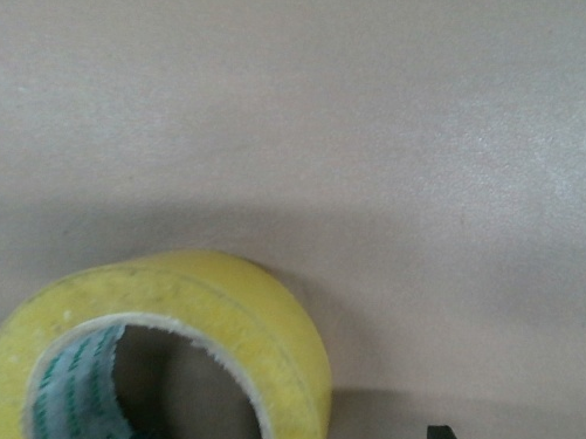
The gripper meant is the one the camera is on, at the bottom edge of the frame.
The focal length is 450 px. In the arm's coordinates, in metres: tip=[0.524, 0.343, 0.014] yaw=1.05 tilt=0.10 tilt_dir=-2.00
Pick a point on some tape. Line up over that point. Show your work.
Tape: at (53, 422)
Spot straight below the gripper: (294, 436)
Gap right in the image ≈ -0.074 m
Gap up in the image ≈ 0.015 m
Image right, in the arm's axes = (cos(yaw), sin(yaw)) = (cos(1.05), sin(1.05)) = (0.498, 0.867)
Image up, in the arm's axes = (-sin(yaw), cos(yaw)) = (-0.867, 0.498)
Move = gap right × image right + gap up × image up = -0.074 × (0.498, 0.867) + 0.015 × (-0.867, 0.498) = (-0.050, -0.057) m
Goal = tip + move = (0.524, 0.343) + (-0.050, -0.057) = (0.474, 0.286) m
Distance to move = √((-0.050)² + (-0.057)²) = 0.076 m
Lined up to begin with (within 0.02 m)? 0.076 ≥ 0.02, so no
